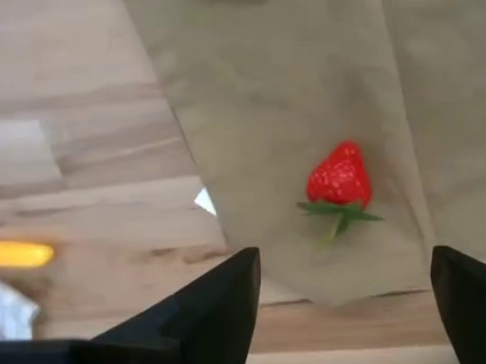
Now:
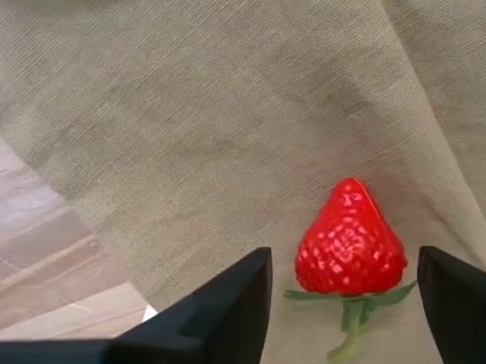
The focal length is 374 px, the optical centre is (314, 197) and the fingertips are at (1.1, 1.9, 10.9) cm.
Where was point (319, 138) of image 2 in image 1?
[339, 112]
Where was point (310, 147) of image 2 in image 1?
[333, 116]
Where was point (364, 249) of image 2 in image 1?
[351, 179]
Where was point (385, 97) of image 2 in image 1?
[381, 99]
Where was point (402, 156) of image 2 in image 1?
[383, 136]
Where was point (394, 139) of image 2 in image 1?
[381, 126]
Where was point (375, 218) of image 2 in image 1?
[360, 166]
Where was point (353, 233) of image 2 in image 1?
[347, 168]
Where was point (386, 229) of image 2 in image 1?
[363, 169]
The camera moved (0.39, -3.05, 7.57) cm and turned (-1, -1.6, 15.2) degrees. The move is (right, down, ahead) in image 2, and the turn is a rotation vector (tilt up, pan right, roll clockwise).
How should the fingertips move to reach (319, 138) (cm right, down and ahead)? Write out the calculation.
Same point in image 1: (339, 112)
Lens distortion: small
With the camera's turn undone = (339, 112) rotated by (1, 1.6, -15.2) degrees = (325, 100)
Shift in y = 100 - 138 = -38 px
Pixels from centre = 100 - 197 = -97 px
Depth = (focal length × move down - pixels from centre × move ahead) / shift = (374 × (-3.05) - (-97) × 7.57) / (-38) = (-1140.7 - (-734.29)) / (-38) = -406.41 / (-38) = 10.7 cm
Right of the camera = (x - centre x) × depth / focal length = (319 - 314) × 10.7 / 374 = 0.1 cm
Down from the camera = (y - centre y) × depth / focal length = (138 - 197) × 10.7 / 374 = -1.7 cm
Offset = (right, down, depth) - fingertips = (0.1, -1.7, 10.7) - (1.1, 1.9, 10.9) = (-1.0, -3.6, -0.2) cm
Would the fingertips close on that exact spot? no
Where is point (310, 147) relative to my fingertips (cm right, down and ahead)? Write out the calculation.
Same point in image 1: (333, 116)
Lens distortion: small
With the camera's turn undone = (333, 116) rotated by (1, 1.6, -15.2) degrees = (321, 106)
Shift in y = 106 - 147 = -41 px
Pixels from centre = 106 - 197 = -91 px
Depth = (focal length × move down - pixels from centre × move ahead) / shift = (374 × (-3.05) - (-91) × 7.57) / (-41) = (-1140.7 - (-688.87)) / (-41) = -451.83 / (-41) = 11.0 cm
Right of the camera = (x - centre x) × depth / focal length = (310 - 314) × 11.0 / 374 = -0.1 cm
Down from the camera = (y - centre y) × depth / focal length = (147 - 197) × 11.0 / 374 = -1.5 cm
Offset = (right, down, depth) - fingertips = (-0.1, -1.5, 11.0) - (1.1, 1.9, 10.9) = (-1.2, -3.4, 0.1) cm
Would the fingertips close on that exact spot? no
